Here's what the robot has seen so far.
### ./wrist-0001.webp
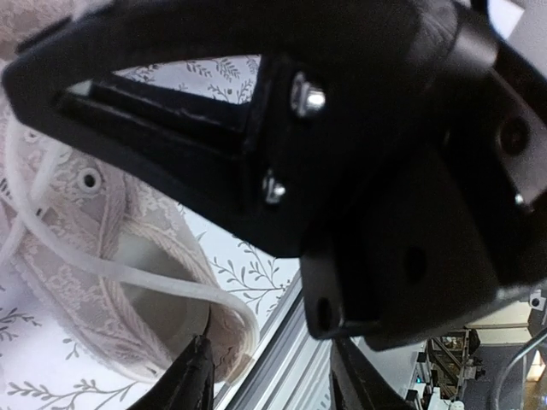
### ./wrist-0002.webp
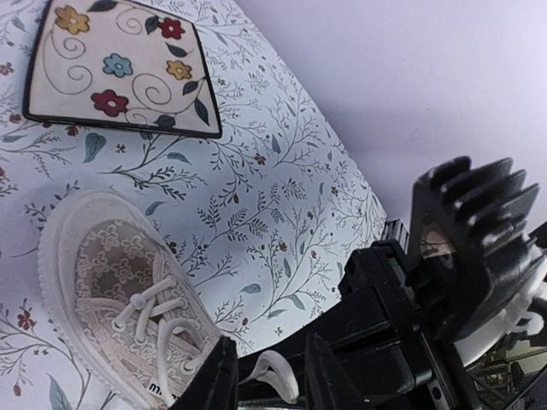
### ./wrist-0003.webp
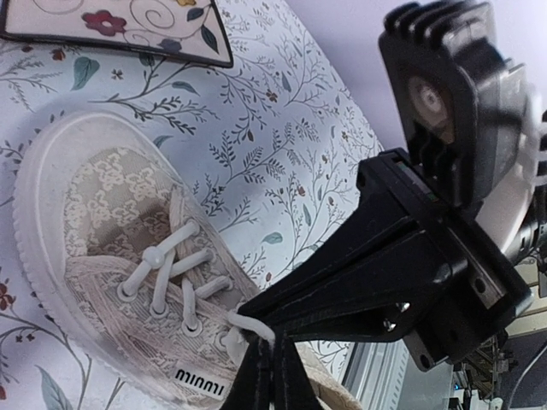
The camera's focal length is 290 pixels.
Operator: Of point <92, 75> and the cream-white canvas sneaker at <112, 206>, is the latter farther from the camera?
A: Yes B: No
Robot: B
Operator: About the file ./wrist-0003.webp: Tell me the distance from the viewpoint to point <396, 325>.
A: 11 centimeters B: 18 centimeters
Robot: A
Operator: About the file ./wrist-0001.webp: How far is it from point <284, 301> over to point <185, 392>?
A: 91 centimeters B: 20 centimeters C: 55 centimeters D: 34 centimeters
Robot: B
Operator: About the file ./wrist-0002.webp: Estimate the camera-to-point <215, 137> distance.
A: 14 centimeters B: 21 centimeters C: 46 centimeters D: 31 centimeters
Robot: D
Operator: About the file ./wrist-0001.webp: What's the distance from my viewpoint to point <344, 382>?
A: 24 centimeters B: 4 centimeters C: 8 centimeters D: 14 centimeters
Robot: C
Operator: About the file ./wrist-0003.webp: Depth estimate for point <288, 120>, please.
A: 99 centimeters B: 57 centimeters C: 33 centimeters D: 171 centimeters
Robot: C
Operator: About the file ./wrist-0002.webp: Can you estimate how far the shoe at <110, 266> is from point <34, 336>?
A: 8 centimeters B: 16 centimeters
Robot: A
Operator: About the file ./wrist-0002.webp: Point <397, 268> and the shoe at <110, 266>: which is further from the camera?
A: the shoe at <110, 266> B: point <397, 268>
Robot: A
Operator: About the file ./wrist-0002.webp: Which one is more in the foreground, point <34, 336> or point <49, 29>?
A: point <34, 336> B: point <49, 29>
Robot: A
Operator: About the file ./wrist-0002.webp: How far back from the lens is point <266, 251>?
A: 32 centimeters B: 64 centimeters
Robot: A
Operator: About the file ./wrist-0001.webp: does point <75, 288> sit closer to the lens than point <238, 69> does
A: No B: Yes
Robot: B
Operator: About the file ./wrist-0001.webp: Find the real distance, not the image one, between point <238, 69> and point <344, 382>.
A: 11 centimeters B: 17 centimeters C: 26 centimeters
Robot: C
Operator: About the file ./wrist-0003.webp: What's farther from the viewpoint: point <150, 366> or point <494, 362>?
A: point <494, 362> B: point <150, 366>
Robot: A
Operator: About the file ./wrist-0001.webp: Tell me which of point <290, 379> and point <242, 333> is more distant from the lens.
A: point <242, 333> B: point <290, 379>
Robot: B
